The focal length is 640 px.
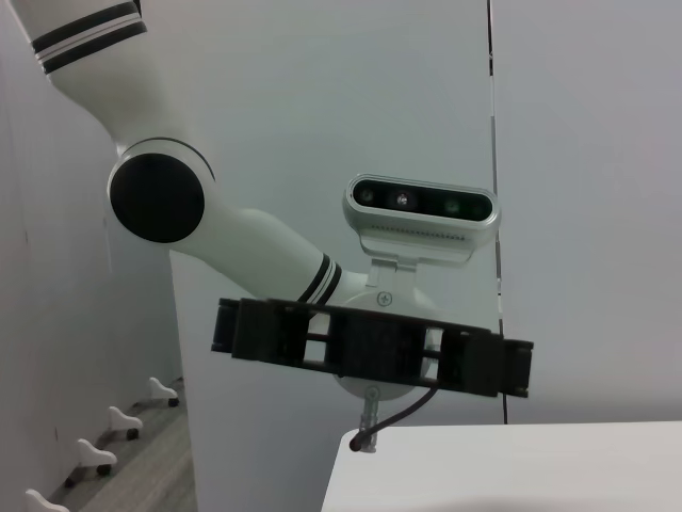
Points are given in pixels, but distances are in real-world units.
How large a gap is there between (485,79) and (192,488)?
234.9 cm

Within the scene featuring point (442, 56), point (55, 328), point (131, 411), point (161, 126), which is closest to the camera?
point (161, 126)

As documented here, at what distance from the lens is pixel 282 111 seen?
0.796 meters

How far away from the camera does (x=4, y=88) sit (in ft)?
8.512

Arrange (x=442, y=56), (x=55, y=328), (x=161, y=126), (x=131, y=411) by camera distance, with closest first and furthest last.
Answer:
(x=161, y=126) < (x=442, y=56) < (x=55, y=328) < (x=131, y=411)

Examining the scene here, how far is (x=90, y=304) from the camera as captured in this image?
3175 millimetres

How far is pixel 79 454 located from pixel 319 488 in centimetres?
228.8

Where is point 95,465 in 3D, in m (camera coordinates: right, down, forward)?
(-1.090, 0.897, 2.811)

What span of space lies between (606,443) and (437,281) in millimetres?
257

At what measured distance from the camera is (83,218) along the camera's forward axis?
319.1 cm

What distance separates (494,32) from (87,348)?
2.841 metres

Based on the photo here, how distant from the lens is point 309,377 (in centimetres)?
84.0

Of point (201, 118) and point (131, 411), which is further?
point (131, 411)

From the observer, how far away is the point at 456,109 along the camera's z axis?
2.500 feet

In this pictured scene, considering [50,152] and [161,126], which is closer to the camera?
[161,126]

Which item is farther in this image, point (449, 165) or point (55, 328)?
point (55, 328)

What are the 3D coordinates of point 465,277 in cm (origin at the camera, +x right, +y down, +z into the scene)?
(14.3, 2.5, 79.0)

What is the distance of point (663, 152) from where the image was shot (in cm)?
73.5

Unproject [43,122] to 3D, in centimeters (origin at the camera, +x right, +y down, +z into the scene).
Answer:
(-135.1, -60.0, 288.8)

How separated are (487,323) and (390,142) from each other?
0.252 m

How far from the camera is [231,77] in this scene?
31.49 inches

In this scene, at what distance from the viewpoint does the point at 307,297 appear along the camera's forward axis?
1.445 ft

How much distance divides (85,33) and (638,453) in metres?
0.621
